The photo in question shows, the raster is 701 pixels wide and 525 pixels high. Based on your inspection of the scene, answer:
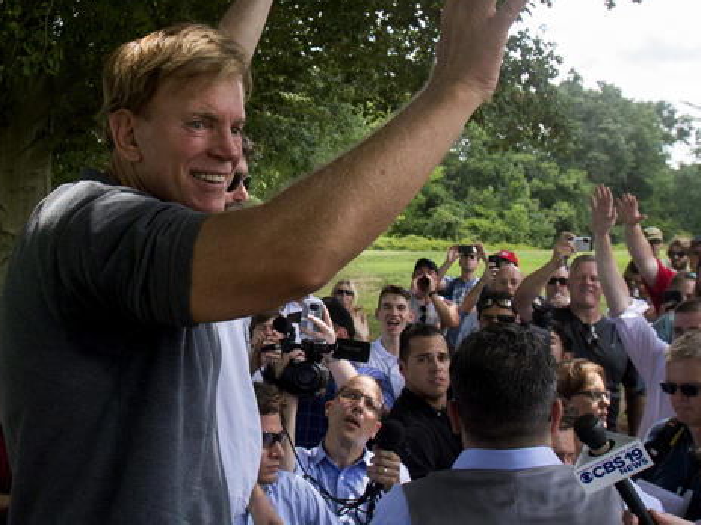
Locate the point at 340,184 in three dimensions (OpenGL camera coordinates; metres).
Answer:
(-0.01, 0.09, -1.10)

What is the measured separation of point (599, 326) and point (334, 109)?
1479cm

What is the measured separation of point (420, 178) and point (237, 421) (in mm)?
860

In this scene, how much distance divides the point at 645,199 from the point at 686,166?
7.49 metres

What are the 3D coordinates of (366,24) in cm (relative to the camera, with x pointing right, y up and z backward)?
(20, 283, -1088)

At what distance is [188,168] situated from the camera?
148 cm

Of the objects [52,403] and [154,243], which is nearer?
[154,243]

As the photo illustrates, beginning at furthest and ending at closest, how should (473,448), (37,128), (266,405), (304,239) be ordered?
(37,128)
(266,405)
(473,448)
(304,239)

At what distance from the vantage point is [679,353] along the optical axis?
385 cm

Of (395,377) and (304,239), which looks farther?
(395,377)

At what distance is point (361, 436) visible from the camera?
428cm

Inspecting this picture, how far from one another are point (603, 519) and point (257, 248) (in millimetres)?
1556

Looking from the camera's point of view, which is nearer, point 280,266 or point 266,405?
point 280,266

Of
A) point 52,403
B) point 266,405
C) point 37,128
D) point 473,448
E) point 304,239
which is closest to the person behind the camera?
point 304,239

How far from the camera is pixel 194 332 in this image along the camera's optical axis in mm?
1472

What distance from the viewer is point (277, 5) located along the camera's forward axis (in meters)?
10.7

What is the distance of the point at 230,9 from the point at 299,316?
150 inches

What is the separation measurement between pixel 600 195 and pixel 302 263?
200 inches

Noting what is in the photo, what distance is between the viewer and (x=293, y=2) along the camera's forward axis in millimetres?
10623

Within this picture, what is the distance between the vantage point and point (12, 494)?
1457mm

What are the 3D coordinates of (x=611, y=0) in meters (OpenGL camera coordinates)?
(3.42, 3.44, -11.86)

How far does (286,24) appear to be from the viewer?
1126 centimetres

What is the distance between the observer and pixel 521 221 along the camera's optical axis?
47.2 m
